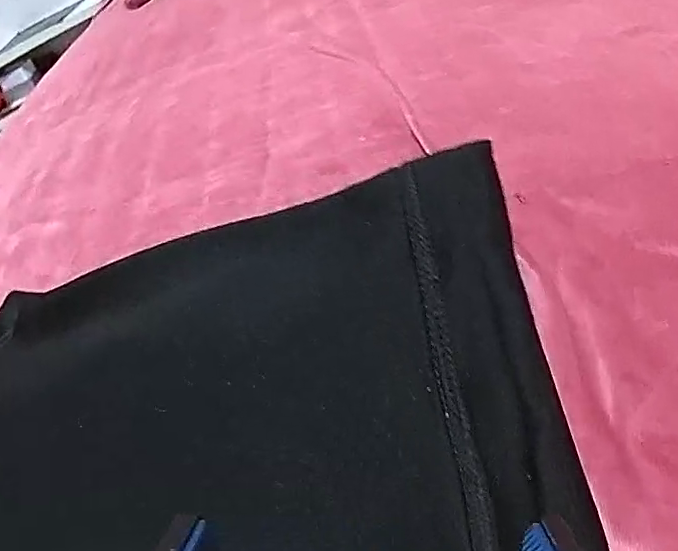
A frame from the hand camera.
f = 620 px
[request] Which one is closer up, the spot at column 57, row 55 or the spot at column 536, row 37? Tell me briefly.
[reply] Going with the spot at column 536, row 37.
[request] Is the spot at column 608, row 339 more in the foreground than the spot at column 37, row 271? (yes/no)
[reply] Yes
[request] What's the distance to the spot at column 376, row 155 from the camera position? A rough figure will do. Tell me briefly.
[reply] 373 millimeters, roughly.
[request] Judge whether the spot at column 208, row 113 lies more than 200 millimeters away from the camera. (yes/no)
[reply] Yes
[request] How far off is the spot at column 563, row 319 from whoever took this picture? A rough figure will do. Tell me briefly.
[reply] Maybe 251 millimeters.
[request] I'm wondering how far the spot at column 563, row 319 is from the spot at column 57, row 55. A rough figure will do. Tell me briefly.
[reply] Close to 2045 millimeters.
